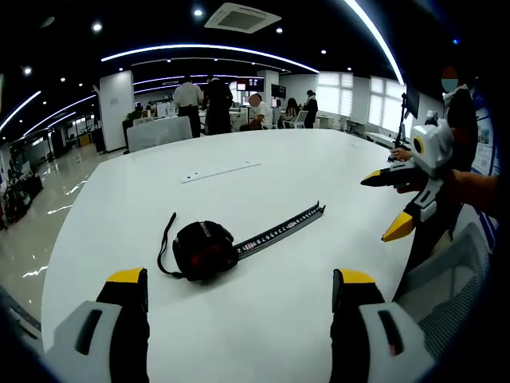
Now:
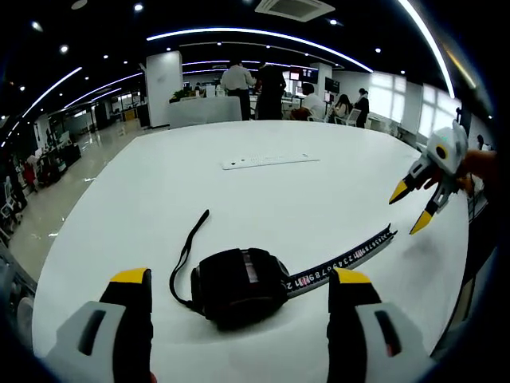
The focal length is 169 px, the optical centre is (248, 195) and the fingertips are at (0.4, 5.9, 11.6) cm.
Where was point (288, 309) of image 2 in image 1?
[242, 267]
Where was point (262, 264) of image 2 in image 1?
[215, 227]
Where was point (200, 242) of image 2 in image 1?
[173, 234]
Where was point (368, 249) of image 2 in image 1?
[299, 221]
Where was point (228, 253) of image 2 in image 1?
[195, 224]
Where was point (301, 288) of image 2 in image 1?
[248, 251]
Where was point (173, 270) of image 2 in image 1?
[159, 254]
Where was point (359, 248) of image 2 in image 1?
[291, 221]
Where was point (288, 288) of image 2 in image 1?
[239, 252]
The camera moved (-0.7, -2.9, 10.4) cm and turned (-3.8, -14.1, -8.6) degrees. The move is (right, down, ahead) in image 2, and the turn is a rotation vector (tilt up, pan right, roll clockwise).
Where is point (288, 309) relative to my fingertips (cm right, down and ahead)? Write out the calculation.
Same point in image 1: (242, 267)
Lens distortion: too large to triangulate
Depth by eye ≈ 15.3 cm
Right of the camera ≈ 4.5 cm
Down from the camera ≈ 12.7 cm
From the fingertips = (right, down, depth) - fingertips = (4.5, 12.7, 15.3) - (0.4, 5.9, 11.6) = (4.1, 6.8, 3.7) cm
Is that point where the fingertips would close? no
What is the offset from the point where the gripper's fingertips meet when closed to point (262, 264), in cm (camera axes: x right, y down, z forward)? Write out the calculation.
Same point in image 1: (215, 227)
Lens distortion: too large to triangulate
Depth by eye ≈ 12.1 cm
Right of the camera ≈ 1.1 cm
Down from the camera ≈ 5.2 cm
From the fingertips = (right, down, depth) - fingertips = (1.1, 5.2, 12.1) - (0.4, 5.9, 11.6) = (0.7, -0.7, 0.5) cm
Is that point where the fingertips would close? maybe
